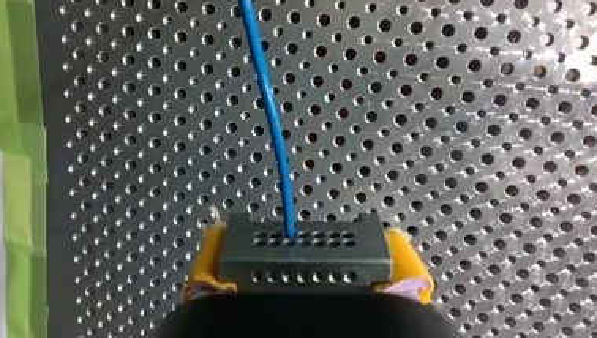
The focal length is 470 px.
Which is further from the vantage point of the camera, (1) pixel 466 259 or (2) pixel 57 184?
(2) pixel 57 184

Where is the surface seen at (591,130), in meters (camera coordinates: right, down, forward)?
(0.189, -0.025, 0.308)

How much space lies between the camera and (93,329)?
43.0 centimetres

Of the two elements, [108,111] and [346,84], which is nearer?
[346,84]

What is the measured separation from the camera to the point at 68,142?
1.243 ft

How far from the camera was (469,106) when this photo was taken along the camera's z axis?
31.7 cm

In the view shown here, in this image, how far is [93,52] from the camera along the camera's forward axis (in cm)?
35.4

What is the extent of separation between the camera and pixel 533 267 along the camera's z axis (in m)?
0.34

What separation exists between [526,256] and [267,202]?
0.19 metres

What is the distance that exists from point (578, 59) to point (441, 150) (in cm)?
9.9

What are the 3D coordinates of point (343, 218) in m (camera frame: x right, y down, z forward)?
(0.034, 0.037, 0.356)

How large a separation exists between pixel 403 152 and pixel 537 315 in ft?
0.51

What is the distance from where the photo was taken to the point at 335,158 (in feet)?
1.13

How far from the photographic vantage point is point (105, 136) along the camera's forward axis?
1.229 ft

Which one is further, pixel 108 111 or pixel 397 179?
pixel 108 111

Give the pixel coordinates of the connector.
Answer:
(305,248)

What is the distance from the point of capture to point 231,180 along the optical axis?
0.37m

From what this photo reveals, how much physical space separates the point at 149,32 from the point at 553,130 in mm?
284
